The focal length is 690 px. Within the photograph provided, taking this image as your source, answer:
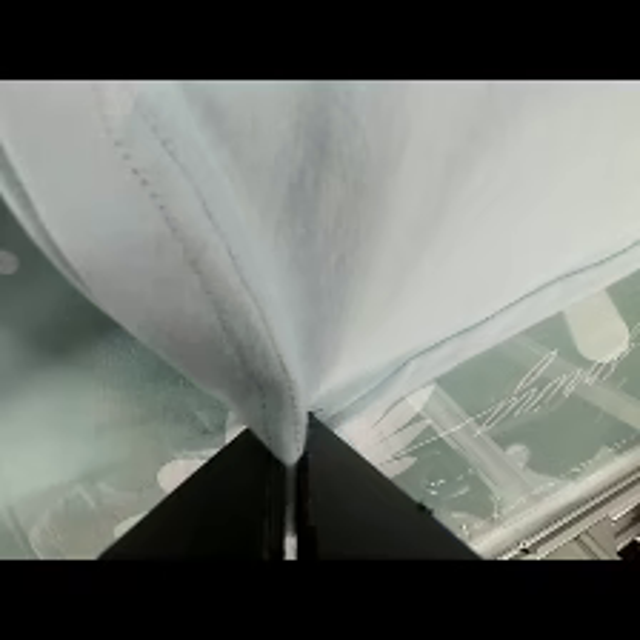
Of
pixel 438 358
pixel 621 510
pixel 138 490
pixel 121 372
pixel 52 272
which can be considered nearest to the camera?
pixel 52 272

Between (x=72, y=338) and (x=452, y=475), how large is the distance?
0.20m

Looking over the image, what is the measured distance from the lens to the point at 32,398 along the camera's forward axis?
0.430 ft

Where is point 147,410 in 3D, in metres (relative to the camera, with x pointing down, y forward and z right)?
(0.017, 0.150, -0.033)

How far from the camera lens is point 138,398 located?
0.480ft

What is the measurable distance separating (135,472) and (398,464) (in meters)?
0.12

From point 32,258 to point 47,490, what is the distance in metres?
0.06

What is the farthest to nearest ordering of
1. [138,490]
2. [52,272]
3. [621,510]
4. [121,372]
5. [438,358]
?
[621,510] → [438,358] → [138,490] → [121,372] → [52,272]

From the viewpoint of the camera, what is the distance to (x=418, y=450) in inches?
9.91

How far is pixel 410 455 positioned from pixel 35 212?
0.18m

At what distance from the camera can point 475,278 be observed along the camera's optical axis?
7.57 inches

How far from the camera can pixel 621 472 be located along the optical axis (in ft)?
1.51

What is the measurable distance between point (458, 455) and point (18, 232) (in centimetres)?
21.2

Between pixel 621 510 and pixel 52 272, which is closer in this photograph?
pixel 52 272

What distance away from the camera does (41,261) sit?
112mm

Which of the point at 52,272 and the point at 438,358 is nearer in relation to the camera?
the point at 52,272

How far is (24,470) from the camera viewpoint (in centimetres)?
14.3

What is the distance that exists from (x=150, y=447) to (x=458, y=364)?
4.27 inches

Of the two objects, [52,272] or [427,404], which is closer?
[52,272]

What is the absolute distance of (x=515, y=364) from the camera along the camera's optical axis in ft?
0.81

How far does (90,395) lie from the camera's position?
13.9 cm

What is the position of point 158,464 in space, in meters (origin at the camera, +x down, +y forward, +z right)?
(0.032, 0.166, -0.034)

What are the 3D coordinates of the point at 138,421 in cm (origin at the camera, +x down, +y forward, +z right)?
(2.0, 15.2, -3.5)
